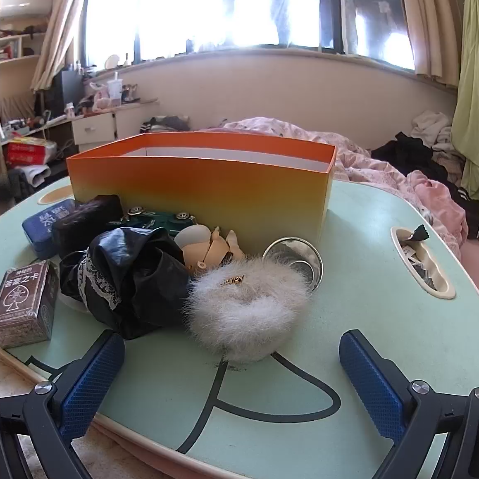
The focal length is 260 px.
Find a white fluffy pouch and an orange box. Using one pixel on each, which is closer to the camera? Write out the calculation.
White fluffy pouch: pixel (244, 306), depth ≈ 10.7 cm
Orange box: pixel (265, 188), depth ≈ 14.6 cm
Compare the depths: 10.7 < 14.6
Answer: white fluffy pouch
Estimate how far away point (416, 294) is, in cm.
14.4
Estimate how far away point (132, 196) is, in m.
0.19
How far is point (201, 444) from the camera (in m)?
0.08
